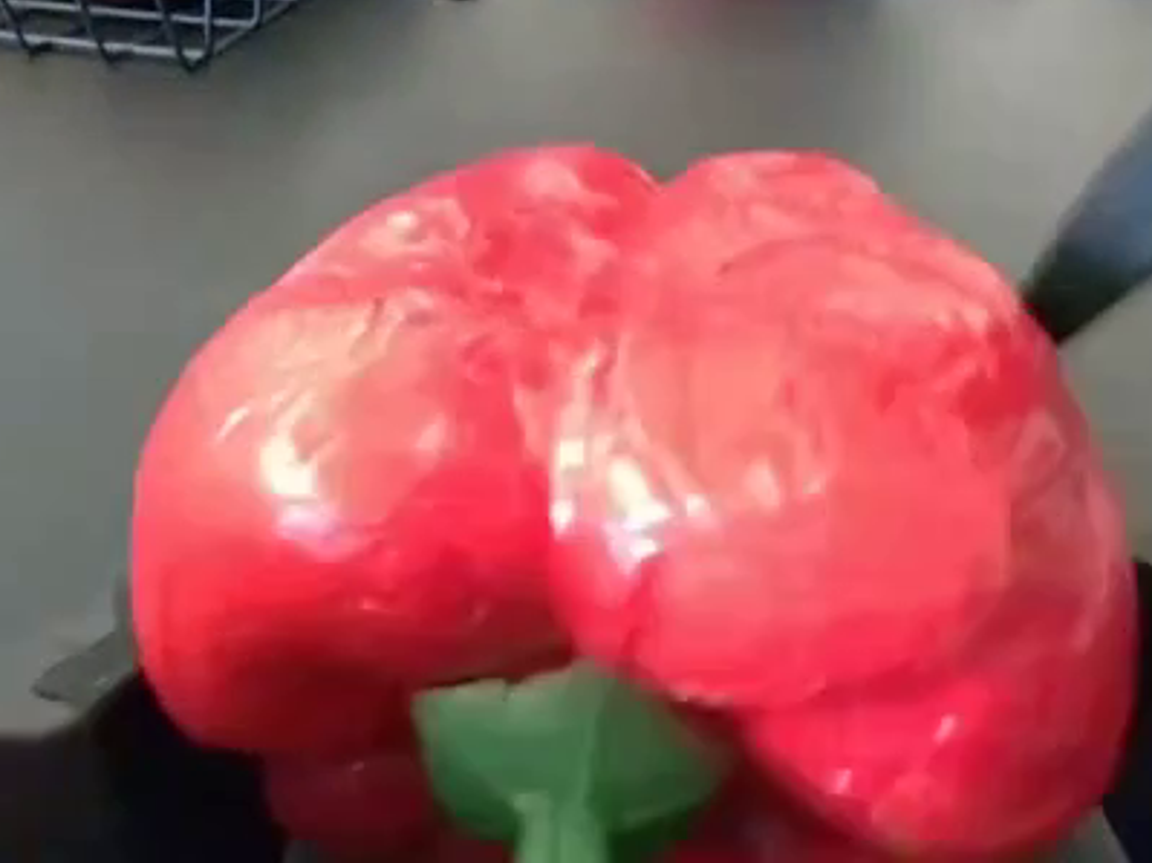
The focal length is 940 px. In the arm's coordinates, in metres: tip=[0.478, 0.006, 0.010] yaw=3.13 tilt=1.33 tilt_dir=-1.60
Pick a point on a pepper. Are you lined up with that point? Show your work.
Pepper: pixel (653, 489)
Spot straight below the gripper: (689, 516)
Error right in the image ≈ -0.009 m
Error up in the image ≈ -0.035 m, after correcting for the viewing angle (in raw pixels, the point is above the landing spot)
Image right, in the arm's axes = (cos(yaw), sin(yaw)) = (cos(3.13), sin(3.13)) = (-1.000, 0.012)
Image up, in the arm's axes = (-sin(yaw), cos(yaw)) = (-0.012, -1.000)
Move = error right × image right + error up × image up = -0.009 × (-1.000, 0.012) + (-0.035) × (-0.012, -1.000) = (0.009, 0.035) m
Goal = tip + move = (0.478, 0.006) + (0.009, 0.035) = (0.487, 0.041) m
Distance to move = √(0.009² + 0.035²) = 0.036 m
Lined up (within 0.02 m)? 0.036 ≥ 0.02, so no
